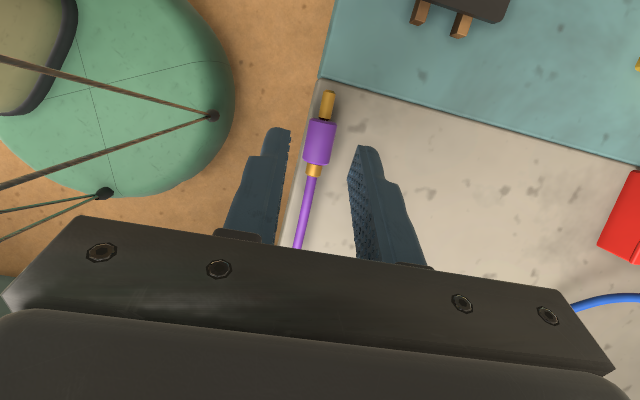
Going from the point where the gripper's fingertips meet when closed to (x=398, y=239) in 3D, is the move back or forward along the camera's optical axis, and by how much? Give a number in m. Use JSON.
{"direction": "back", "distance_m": 0.054}

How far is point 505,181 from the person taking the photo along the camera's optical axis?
20.1 cm

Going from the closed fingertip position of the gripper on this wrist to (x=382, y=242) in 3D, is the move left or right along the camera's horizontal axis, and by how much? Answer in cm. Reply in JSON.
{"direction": "right", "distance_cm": 1.9}

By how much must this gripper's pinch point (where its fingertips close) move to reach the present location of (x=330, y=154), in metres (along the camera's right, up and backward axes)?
(0.006, 0.004, -0.024)

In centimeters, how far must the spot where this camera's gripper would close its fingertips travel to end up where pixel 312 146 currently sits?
2.1

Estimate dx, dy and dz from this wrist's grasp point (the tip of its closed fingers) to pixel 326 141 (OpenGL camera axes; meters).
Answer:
(0.003, 0.010, -0.018)

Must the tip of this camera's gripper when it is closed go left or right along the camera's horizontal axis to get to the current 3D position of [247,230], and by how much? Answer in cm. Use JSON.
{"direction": "left", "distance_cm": 2.0}

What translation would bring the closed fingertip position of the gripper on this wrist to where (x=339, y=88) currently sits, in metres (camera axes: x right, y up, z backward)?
(0.011, 0.041, -0.025)

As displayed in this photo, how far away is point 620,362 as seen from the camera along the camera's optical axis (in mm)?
262

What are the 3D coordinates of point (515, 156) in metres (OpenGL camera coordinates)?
(0.124, 0.028, -0.197)

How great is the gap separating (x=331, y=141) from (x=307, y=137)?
1.3 centimetres

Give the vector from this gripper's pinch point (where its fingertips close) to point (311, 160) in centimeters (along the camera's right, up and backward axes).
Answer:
(-0.5, 0.0, -2.1)

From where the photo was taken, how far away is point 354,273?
0.066 m

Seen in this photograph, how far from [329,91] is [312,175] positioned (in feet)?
0.152

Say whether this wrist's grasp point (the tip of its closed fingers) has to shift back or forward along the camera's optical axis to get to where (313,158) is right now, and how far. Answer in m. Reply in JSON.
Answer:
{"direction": "forward", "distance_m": 0.020}

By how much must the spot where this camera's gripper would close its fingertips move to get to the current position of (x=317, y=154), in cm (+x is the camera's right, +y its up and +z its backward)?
(-0.2, 0.3, -1.9)

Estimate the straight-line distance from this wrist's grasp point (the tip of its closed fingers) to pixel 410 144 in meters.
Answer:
0.068

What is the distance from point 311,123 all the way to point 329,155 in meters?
0.020

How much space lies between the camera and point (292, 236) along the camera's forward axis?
20.2 cm

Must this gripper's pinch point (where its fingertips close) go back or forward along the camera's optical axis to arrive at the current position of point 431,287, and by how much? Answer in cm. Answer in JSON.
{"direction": "back", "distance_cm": 8.4}
